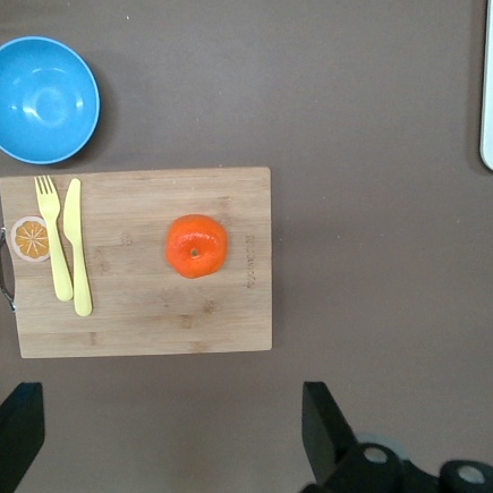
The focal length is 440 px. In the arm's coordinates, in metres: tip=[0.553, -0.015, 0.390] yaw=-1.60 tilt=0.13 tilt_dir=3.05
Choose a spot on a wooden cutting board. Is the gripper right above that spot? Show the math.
Wooden cutting board: at (151, 311)
Spot straight below the gripper: (195, 213)
Offset right in the picture ≈ -0.059 m
Offset up in the picture ≈ -0.129 m
Picture right, in the arm's axes = (cos(yaw), sin(yaw)) = (cos(-1.60), sin(-1.60)) = (-0.029, -1.000)
Picture up, in the arm's axes = (-sin(yaw), cos(yaw)) = (1.000, -0.029)
Move = offset right × picture right + offset up × picture up = -0.059 × (-0.029, -1.000) + (-0.129) × (1.000, -0.029) = (-0.127, 0.063) m
Target = tip + move = (0.553, -0.015) + (-0.127, 0.063) = (0.426, 0.048) m
Distance to move = √((-0.127)² + 0.063²) = 0.142 m
Lined up (within 0.02 m)? 0.142 ≥ 0.02, so no
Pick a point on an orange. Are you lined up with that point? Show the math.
Orange: at (196, 243)
Spot straight below the gripper: (195, 213)
Offset right in the picture ≈ 0.002 m
Offset up in the picture ≈ -0.026 m
Picture right, in the arm's axes = (cos(yaw), sin(yaw)) = (cos(-1.60), sin(-1.60)) = (-0.029, -1.000)
Picture up, in the arm's axes = (-sin(yaw), cos(yaw)) = (1.000, -0.029)
Move = offset right × picture right + offset up × picture up = 0.002 × (-0.029, -1.000) + (-0.026) × (1.000, -0.029) = (-0.026, -0.001) m
Target = tip + move = (0.553, -0.015) + (-0.026, -0.001) = (0.527, -0.016) m
Distance to move = √((-0.026)² + (-0.001)²) = 0.026 m
Lined up (within 0.02 m)? 0.026 ≥ 0.02, so no
